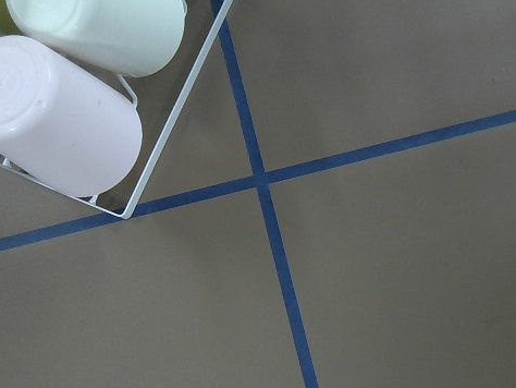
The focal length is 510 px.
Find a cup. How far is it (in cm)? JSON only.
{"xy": [112, 16], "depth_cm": 28.0}
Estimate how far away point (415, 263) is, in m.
0.402
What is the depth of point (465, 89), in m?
0.416
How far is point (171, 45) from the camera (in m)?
0.330
